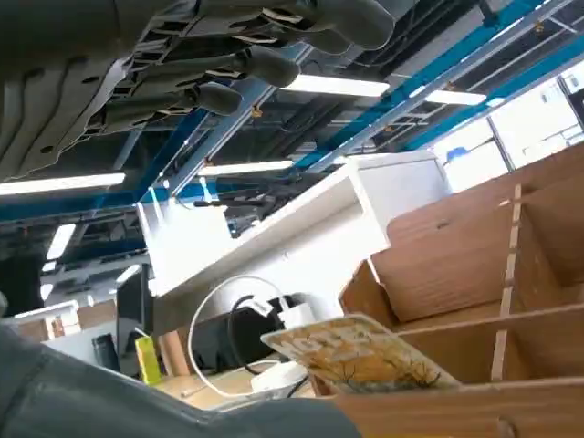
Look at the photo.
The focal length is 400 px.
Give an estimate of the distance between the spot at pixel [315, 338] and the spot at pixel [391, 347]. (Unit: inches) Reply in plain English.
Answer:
As the crow flies, the spot at pixel [315, 338] to the spot at pixel [391, 347] is 1.0in.
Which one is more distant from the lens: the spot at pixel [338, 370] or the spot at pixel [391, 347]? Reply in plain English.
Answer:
Depth comparison of the spot at pixel [338, 370] and the spot at pixel [391, 347]: the farther is the spot at pixel [338, 370].
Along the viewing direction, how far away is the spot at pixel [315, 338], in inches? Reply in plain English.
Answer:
The spot at pixel [315, 338] lies at roughly 5.1in from the camera.
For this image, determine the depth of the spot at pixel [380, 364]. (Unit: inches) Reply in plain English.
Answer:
From the viewpoint of this photo, the spot at pixel [380, 364] is 5.1in away.
